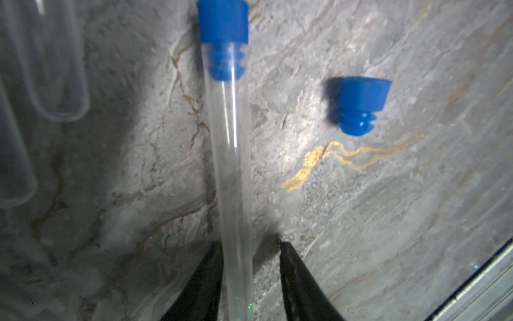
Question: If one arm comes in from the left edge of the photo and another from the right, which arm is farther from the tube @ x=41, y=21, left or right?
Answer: right

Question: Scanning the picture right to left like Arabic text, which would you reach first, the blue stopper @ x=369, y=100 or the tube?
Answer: the blue stopper

